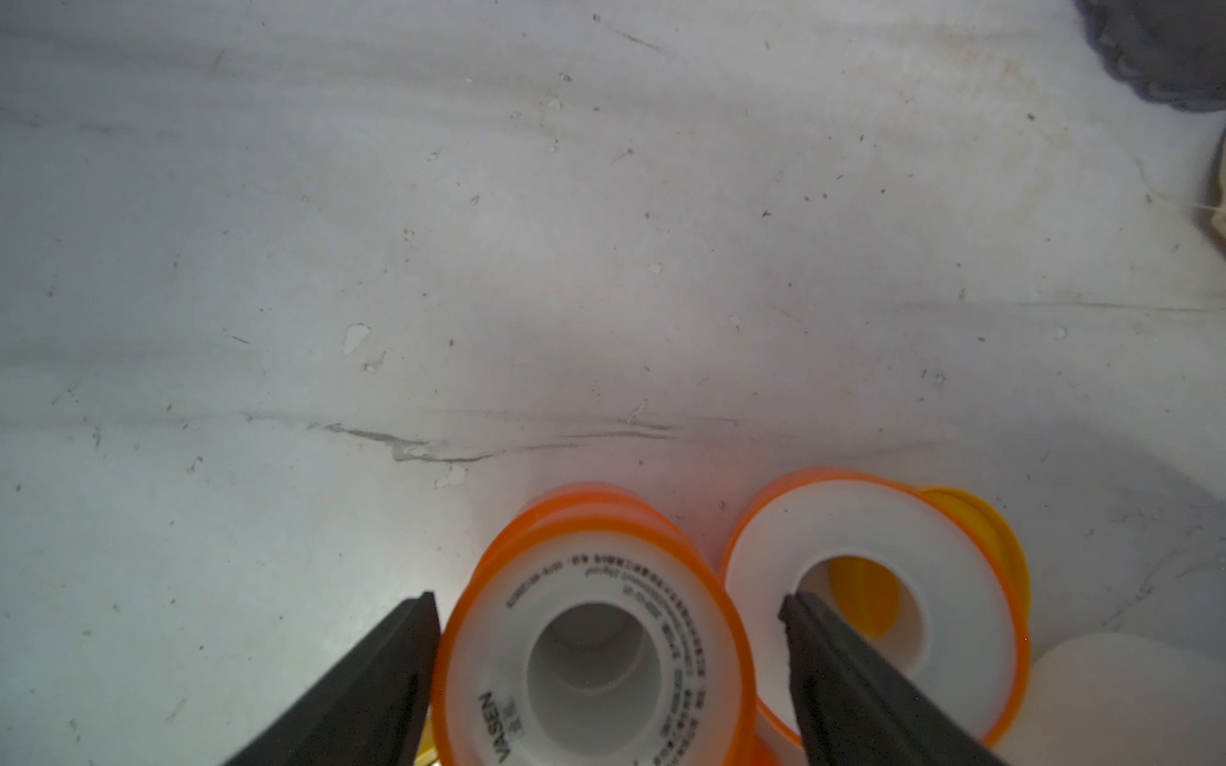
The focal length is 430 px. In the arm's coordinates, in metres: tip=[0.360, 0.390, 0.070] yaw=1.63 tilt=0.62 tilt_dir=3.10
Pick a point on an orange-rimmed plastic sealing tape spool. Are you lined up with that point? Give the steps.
Orange-rimmed plastic sealing tape spool: pixel (598, 569)
Spot straight below the gripper: (607, 614)
Offset right in the picture ≈ -0.001 m
Offset up in the picture ≈ 0.009 m
Picture right, in the arm's axes = (cos(yaw), sin(yaw)) = (cos(1.63), sin(1.63)) = (-0.059, 0.998)
Picture up, in the arm's axes = (-sin(yaw), cos(yaw)) = (-0.998, -0.059)
Move = offset right × picture right + offset up × picture up = -0.001 × (-0.059, 0.998) + 0.009 × (-0.998, -0.059) = (-0.009, -0.002) m
Target = tip + move = (0.360, 0.390) + (-0.009, -0.002) = (0.351, 0.388) m
Length of the move = √((-0.009)² + (-0.002)²) = 0.009 m
Lined up (within 0.02 m)? 0.009 < 0.02, so yes
